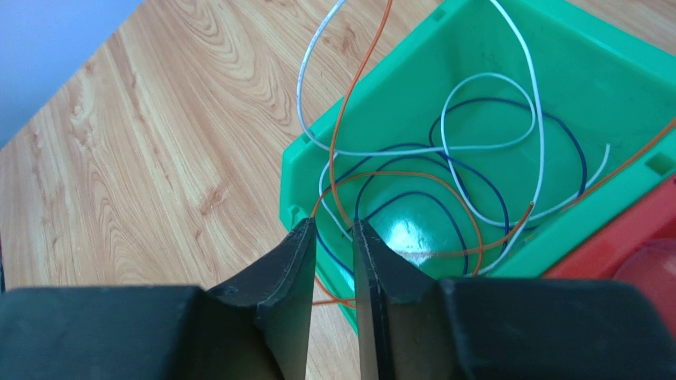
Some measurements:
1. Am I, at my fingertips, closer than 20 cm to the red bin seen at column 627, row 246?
yep
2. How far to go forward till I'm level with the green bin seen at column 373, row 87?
6.8 cm ahead.
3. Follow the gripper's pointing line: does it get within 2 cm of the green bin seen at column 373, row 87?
nope
